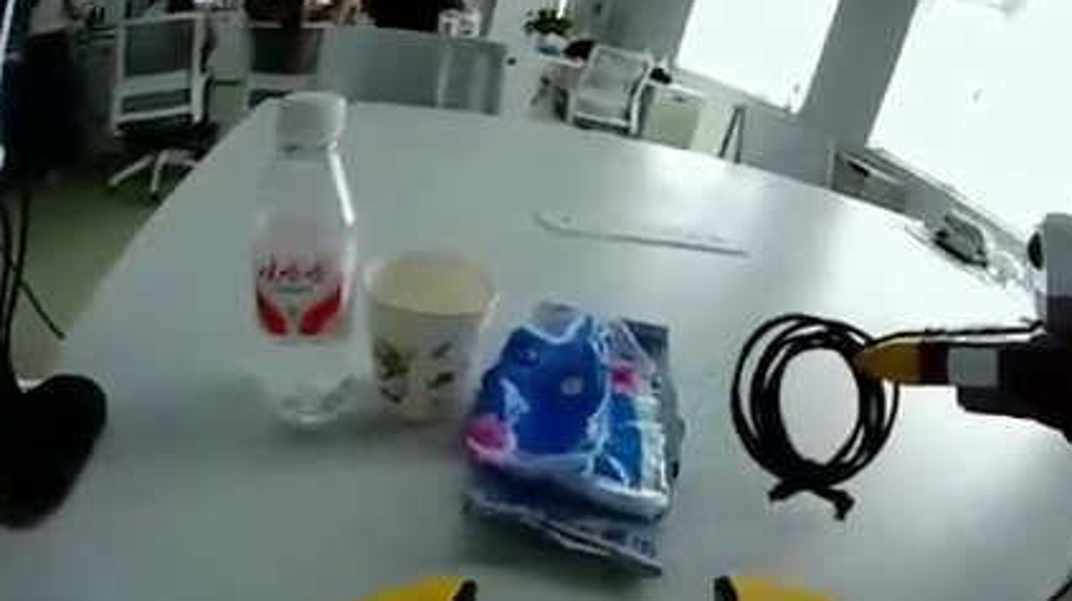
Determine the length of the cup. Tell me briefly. Roughly 9 centimeters.
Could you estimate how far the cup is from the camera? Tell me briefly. About 25 centimeters.
